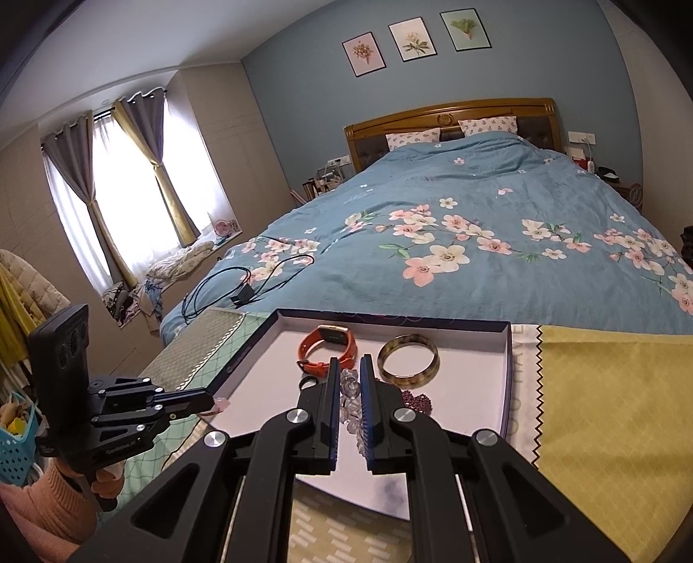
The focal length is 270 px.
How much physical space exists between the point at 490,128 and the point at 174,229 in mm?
2837

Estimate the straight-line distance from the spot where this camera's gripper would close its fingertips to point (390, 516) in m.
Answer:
0.118

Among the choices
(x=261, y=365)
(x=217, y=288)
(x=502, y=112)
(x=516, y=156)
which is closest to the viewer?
(x=261, y=365)

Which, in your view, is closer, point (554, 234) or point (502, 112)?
point (554, 234)

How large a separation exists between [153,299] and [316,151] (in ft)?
6.775

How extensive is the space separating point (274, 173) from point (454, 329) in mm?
2920

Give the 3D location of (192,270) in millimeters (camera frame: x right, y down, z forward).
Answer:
(-1318, -251, 1981)

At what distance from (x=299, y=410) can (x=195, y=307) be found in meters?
0.974

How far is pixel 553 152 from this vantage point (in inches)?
43.92

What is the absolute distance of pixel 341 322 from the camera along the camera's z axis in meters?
0.320

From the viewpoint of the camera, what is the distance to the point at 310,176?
2622mm

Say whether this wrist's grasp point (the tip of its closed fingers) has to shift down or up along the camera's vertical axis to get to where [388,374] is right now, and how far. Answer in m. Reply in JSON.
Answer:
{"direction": "down", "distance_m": 0.035}

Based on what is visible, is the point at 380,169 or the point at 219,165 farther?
the point at 219,165

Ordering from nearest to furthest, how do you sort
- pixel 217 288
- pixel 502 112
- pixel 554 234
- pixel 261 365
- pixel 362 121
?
pixel 261 365
pixel 554 234
pixel 217 288
pixel 502 112
pixel 362 121

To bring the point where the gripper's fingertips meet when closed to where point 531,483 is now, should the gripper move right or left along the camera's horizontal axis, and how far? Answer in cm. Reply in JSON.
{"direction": "right", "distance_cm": 4.6}

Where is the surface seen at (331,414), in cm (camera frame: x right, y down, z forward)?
(-0.5, 3.7, 8.1)

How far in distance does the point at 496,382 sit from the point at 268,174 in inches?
115.41

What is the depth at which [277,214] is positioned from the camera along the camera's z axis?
2733 mm

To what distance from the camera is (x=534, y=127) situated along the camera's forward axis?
1.245m

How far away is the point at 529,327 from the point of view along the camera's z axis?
0.226 meters

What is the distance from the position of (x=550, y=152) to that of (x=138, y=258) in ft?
10.928

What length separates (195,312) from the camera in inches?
33.70

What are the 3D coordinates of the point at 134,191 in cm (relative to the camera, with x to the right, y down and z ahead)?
(-196.9, -99.9, 170.8)

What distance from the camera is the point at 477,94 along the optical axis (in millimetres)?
1400

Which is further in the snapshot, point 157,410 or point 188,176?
point 188,176

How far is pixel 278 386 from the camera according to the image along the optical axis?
28.8cm

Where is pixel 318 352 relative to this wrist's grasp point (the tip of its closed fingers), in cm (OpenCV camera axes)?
(-3.6, 2.7, 18.5)
